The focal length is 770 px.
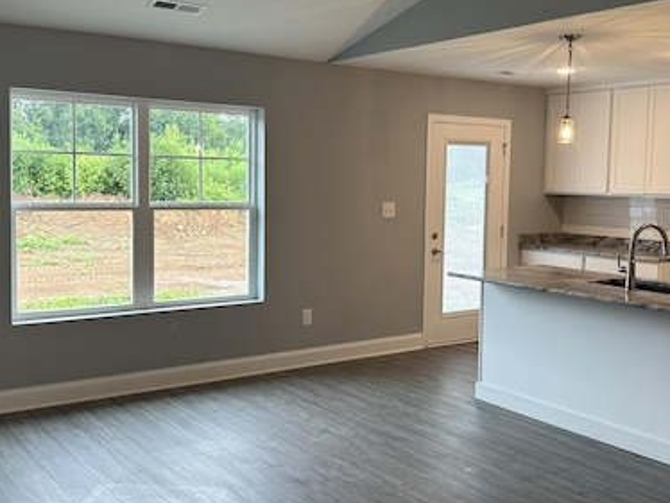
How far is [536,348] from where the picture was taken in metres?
4.74

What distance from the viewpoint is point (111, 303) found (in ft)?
17.2

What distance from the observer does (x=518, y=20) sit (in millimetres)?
4208

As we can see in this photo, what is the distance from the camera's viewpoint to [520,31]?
4.35 metres

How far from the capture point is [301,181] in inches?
230

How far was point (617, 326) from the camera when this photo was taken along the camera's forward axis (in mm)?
4222

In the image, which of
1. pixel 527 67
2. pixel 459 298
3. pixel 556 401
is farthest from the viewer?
pixel 459 298

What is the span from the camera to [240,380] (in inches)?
220

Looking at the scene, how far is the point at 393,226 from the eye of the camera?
637cm

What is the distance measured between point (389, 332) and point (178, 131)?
242 centimetres

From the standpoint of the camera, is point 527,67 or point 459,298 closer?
point 527,67

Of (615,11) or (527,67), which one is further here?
(527,67)

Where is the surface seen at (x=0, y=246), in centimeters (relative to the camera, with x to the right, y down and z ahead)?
(-202, -4, 474)

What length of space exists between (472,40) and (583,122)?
8.31 ft

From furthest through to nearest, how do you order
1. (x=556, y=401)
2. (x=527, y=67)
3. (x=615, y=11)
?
(x=527, y=67) → (x=556, y=401) → (x=615, y=11)

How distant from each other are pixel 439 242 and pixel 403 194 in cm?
60

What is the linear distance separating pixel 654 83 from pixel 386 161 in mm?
2312

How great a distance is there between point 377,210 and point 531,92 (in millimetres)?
2054

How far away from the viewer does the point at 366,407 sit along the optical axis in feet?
16.3

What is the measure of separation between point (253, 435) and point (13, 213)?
79.9 inches

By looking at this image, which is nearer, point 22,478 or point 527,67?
point 22,478

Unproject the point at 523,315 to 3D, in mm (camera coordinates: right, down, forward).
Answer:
(1194, 406, 4799)

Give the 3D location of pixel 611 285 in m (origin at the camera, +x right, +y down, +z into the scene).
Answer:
(1.63, 0.20, 4.45)
